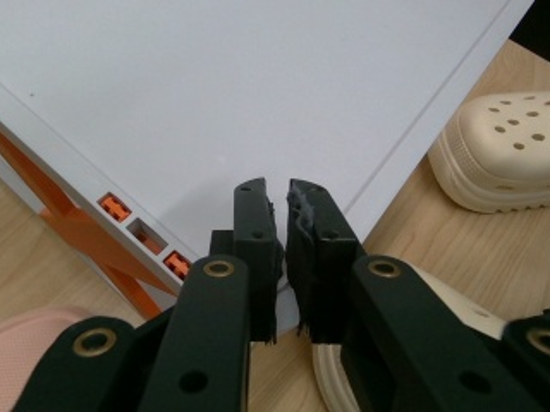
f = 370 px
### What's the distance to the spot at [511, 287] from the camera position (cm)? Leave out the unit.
32.4

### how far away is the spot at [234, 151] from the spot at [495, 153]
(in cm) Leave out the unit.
26.7

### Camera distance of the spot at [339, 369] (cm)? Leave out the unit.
25.8

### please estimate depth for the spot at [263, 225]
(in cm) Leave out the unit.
8.1

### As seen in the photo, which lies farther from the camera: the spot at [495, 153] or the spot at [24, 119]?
spot at [495, 153]

